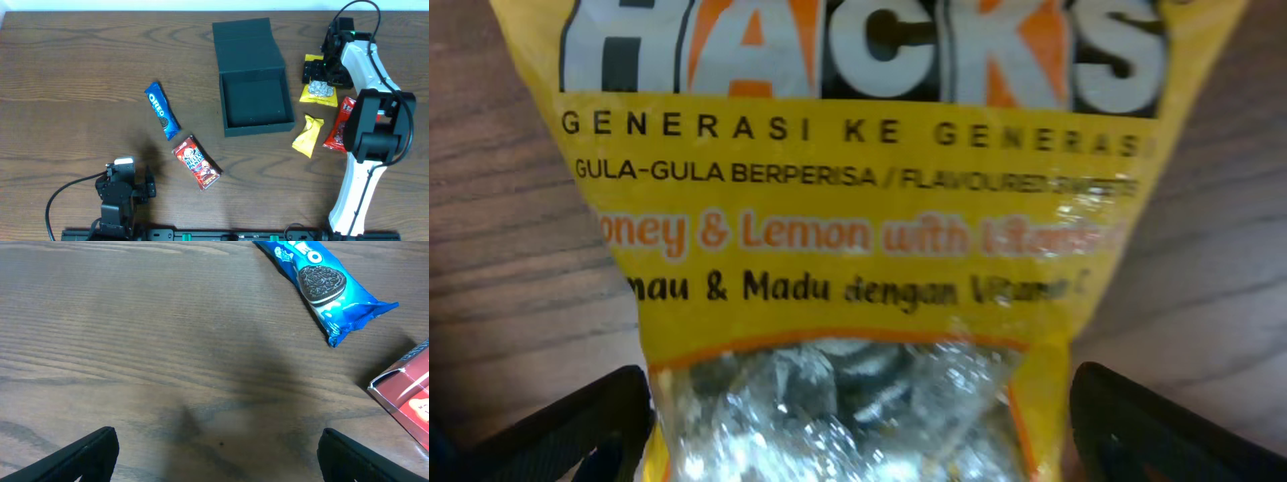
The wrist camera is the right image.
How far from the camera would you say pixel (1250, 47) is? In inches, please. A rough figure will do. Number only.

3

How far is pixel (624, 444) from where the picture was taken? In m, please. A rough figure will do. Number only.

0.09

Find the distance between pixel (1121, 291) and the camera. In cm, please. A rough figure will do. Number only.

11

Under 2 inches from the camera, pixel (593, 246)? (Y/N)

N.

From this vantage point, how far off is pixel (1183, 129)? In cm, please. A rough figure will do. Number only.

9

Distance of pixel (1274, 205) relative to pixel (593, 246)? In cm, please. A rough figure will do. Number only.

16

